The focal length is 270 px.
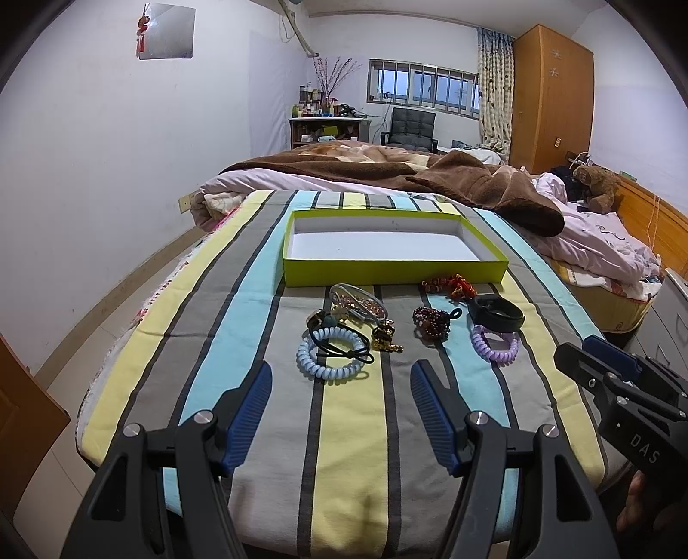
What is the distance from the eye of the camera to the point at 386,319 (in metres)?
0.244

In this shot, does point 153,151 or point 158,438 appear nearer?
point 158,438

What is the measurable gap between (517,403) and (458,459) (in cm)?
15.6

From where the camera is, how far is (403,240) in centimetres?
37.6

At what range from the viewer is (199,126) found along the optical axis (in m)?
1.164

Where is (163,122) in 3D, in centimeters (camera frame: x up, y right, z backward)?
(88.9, -90.4, -90.7)

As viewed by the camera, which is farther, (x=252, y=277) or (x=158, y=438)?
(x=252, y=277)

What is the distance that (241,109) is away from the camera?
145.3 cm

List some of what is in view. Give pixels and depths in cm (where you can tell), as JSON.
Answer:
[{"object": "pale blue coil hair tie", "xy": [331, 363]}, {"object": "shallow lime-green box", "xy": [394, 271], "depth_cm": 27.8}, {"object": "teddy bear", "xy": [597, 184]}, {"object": "dark bead bracelet", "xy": [432, 323]}, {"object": "table", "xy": [344, 451], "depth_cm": 14.6}, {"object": "brown blanket", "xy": [430, 181], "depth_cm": 73.6}]

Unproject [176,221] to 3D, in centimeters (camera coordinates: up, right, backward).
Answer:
(42.6, -92.7, -125.5)

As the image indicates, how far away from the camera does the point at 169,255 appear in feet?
4.140

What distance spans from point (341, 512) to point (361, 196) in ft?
1.727

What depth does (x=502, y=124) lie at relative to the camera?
70.20 inches

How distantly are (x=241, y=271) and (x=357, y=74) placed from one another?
9.461 feet

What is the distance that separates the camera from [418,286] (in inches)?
11.47

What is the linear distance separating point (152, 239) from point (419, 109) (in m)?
2.613

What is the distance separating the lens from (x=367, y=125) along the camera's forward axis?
2264mm

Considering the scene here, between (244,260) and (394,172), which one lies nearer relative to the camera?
(244,260)
